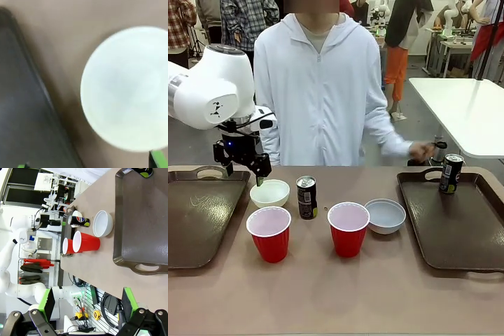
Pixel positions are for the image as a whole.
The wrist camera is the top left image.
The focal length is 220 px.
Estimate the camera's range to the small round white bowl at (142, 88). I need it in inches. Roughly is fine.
The small round white bowl at (142, 88) sits about 9 in away.

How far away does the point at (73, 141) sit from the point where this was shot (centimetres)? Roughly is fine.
About 25 cm.

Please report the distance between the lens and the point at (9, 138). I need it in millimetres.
The camera is 248 mm from the point at (9, 138).

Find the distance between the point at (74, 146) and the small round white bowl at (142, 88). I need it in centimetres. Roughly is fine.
About 10 cm, straight-line.

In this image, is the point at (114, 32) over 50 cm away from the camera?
no

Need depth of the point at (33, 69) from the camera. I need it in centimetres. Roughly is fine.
It's about 23 cm away.

